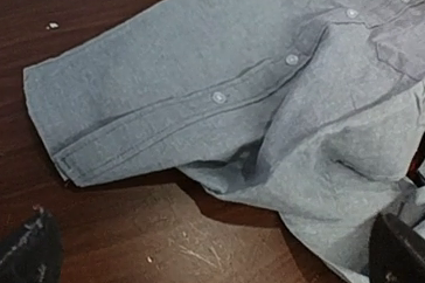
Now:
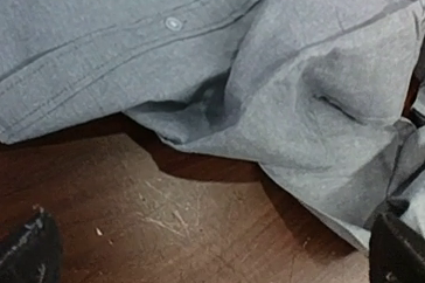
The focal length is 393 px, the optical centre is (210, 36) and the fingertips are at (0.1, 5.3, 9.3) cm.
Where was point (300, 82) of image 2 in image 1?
[318, 151]
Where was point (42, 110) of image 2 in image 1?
[112, 163]
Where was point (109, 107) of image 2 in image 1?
[166, 163]
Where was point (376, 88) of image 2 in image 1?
[382, 153]
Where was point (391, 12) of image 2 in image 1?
[396, 93]
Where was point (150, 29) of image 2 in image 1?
[200, 102]
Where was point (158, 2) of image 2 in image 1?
[206, 78]
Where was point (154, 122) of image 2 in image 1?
[201, 175]
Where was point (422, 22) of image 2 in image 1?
[423, 100]
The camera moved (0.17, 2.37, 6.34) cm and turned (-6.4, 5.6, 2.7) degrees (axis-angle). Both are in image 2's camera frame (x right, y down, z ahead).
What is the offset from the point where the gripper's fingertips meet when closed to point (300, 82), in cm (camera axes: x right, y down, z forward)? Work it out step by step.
Match in image 1: (318, 151)
Lens distortion: too large to triangulate
Estimated depth: about 22.6 cm
Right of the camera = (x - centre x) * depth / focal length = (300 - 210) * 22.6 / 393 = 5.2 cm
Down from the camera = (y - centre y) * depth / focal length = (82 - 36) * 22.6 / 393 = 2.6 cm
From the fingertips = (right, down, depth) - fingertips = (5.2, 2.6, 22.6) - (0.1, 5.3, 9.3) = (5.1, -2.7, 13.3) cm
Between the fingers? no
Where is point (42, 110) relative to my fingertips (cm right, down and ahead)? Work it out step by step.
Match in image 1: (112, 163)
Lens distortion: too large to triangulate
Estimated depth: about 21.3 cm
Right of the camera: about -9.8 cm
Down from the camera: about 4.3 cm
From the fingertips = (right, down, depth) - fingertips = (-9.8, 4.3, 21.3) - (0.1, 5.3, 9.3) = (-9.9, -1.0, 12.0) cm
Between the fingers? no
